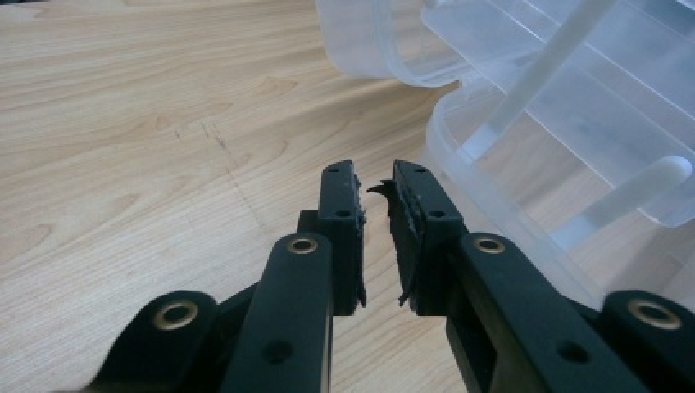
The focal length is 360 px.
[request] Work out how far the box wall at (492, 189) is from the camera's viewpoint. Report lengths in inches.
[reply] 6.8
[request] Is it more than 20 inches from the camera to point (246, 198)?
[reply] no
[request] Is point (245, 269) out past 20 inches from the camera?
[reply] no
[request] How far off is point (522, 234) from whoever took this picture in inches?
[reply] 6.4
